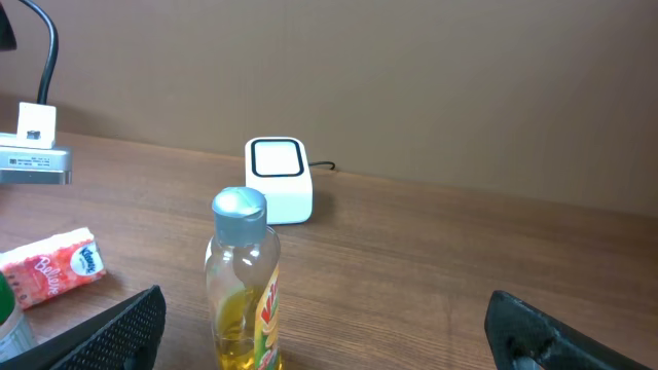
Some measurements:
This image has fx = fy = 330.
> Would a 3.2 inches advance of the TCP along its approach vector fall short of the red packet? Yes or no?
yes
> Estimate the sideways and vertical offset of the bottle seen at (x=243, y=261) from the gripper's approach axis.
left: 1.9 inches and down: 2.0 inches
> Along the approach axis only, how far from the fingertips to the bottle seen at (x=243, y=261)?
about 3.4 inches
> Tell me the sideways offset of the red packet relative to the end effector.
left: 10.0 inches
